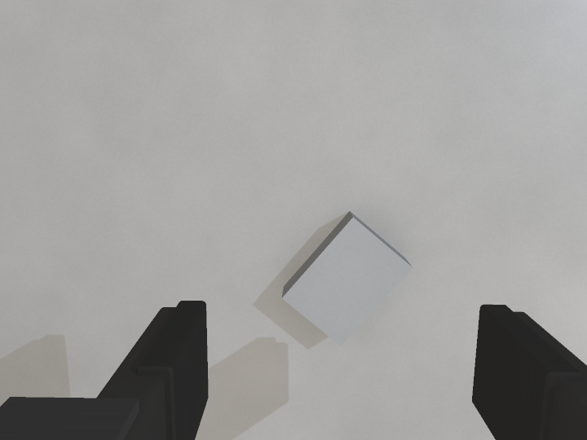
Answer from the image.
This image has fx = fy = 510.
How far does the block at x=346, y=279 lie from the point of view of this shot?
A. 71.0 centimeters B. 17.8 centimeters C. 141.9 centimeters D. 35.5 centimeters
B
Please estimate how far the surface at x=15, y=336 lies from the surface at x=528, y=201.
A. 82.8 centimeters B. 167.7 centimeters C. 40.9 centimeters D. 20.2 centimeters
D
Guess how far the surface at x=528, y=201 is from the lens.
A. 18.5 centimeters B. 35.5 centimeters C. 130.5 centimeters D. 68.1 centimeters
A
From where this photo was taken, how far away is the surface at x=341, y=171?
A. 18.5 centimeters B. 31.4 centimeters
A
How far is the surface at x=356, y=15 away from the block at x=346, y=279?
A. 9.1 centimeters B. 14.5 centimeters
A
Tell me the distance from the viewpoint to the surface at x=356, y=15.
A. 33.8 centimeters B. 17.6 centimeters
B
